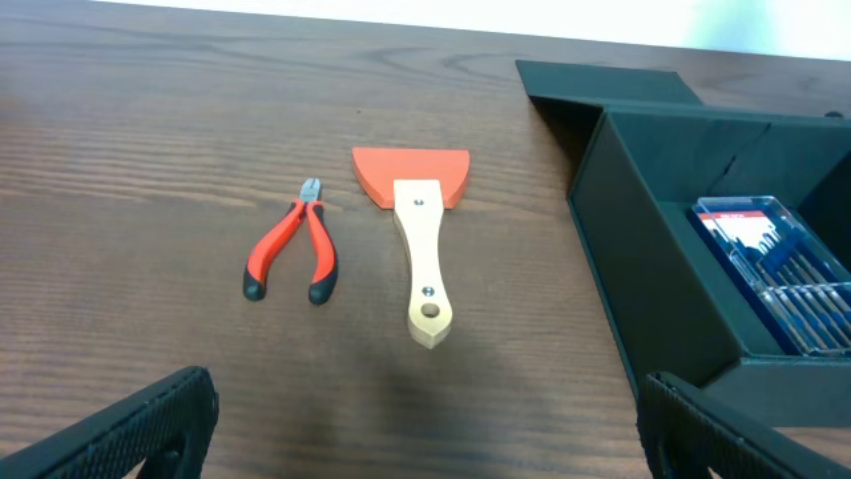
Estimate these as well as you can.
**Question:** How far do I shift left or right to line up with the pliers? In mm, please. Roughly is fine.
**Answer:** 85 to the left

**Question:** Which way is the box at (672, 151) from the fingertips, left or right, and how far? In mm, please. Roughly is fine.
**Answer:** 175 to the right

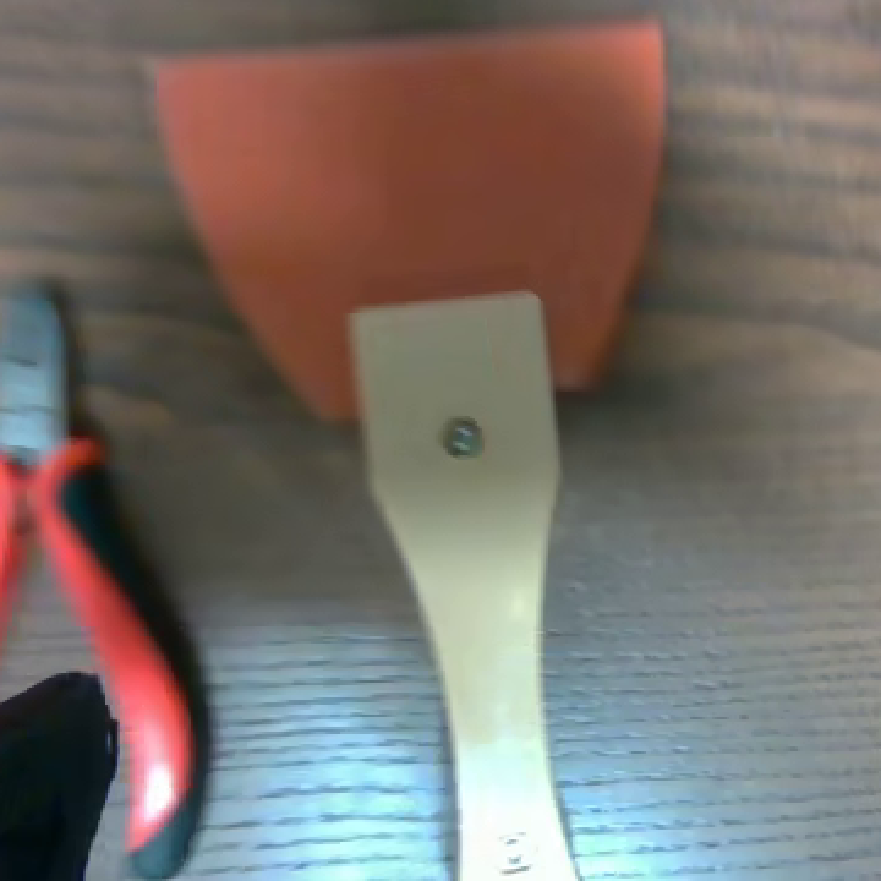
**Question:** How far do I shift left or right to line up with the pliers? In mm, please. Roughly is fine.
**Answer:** 85 to the left

